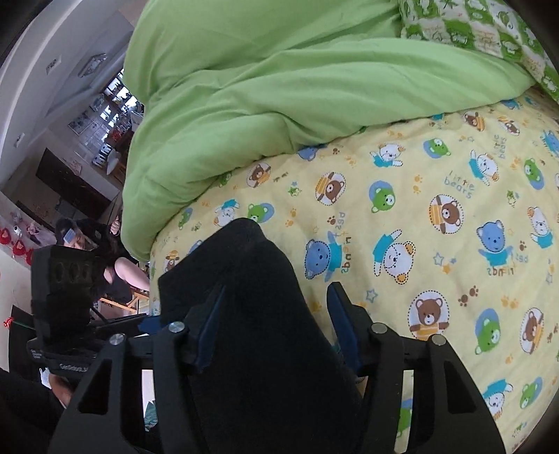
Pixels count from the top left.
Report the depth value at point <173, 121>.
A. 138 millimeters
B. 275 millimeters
B.
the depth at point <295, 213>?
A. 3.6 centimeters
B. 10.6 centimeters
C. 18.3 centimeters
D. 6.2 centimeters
C.
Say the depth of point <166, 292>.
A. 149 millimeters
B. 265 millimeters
A.
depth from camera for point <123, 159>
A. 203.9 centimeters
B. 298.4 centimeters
B.
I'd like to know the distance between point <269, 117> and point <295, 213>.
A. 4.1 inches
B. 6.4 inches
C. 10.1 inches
A.
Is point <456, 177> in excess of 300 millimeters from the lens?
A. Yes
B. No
B.
